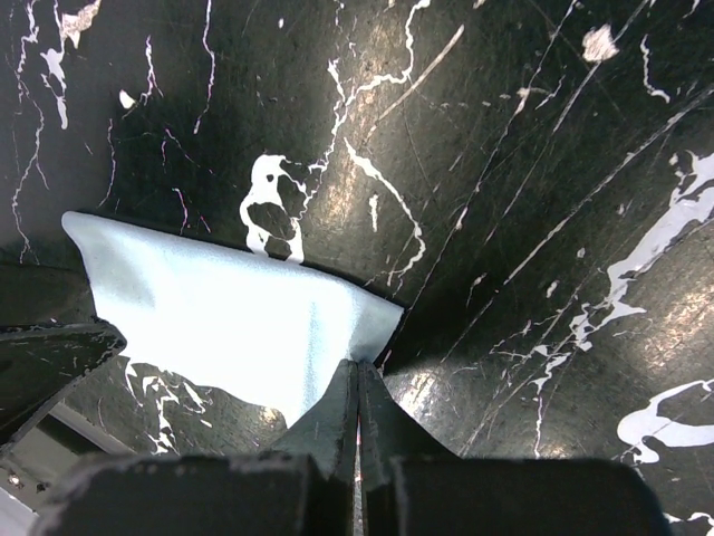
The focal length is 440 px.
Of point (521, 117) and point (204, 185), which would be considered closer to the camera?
point (521, 117)

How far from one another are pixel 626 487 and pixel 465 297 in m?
0.10

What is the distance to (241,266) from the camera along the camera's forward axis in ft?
0.50

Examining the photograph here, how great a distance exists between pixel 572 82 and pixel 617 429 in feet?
0.27

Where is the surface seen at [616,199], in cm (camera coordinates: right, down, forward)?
(5.8, -1.7, 9.9)

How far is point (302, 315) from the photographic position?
0.15 meters

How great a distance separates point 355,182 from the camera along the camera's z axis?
0.12 meters

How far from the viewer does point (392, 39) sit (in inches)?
3.95

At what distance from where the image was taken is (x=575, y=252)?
0.11 metres

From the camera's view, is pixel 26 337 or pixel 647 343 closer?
pixel 647 343

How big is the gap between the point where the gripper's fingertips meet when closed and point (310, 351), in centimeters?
2.1

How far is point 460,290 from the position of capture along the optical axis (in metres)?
0.13

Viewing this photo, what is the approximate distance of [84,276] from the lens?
0.635 feet

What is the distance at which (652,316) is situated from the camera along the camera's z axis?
0.355 feet

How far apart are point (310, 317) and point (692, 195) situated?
11.1 centimetres

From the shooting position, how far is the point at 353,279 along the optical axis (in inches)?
5.47

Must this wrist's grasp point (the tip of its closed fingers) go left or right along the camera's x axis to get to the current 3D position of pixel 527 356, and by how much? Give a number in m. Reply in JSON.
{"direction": "right", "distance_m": 0.050}

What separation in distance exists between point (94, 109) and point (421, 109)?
114mm

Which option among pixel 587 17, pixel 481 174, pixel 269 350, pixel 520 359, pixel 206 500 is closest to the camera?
pixel 206 500

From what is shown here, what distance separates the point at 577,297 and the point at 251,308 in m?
0.11

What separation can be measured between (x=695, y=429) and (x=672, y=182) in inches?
2.82

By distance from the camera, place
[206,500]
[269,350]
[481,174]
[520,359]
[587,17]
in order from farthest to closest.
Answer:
[269,350]
[520,359]
[481,174]
[587,17]
[206,500]

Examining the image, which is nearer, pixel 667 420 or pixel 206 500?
pixel 206 500

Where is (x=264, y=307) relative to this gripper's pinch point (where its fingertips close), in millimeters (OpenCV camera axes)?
(-33, -7, 8)

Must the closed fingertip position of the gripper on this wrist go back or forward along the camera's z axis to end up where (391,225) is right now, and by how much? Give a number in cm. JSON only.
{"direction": "back", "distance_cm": 2.5}

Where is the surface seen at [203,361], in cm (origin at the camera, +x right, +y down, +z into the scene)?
(-6.8, 3.8, 18.9)

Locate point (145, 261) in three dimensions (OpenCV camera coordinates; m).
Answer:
(-0.085, -0.004, 0.171)
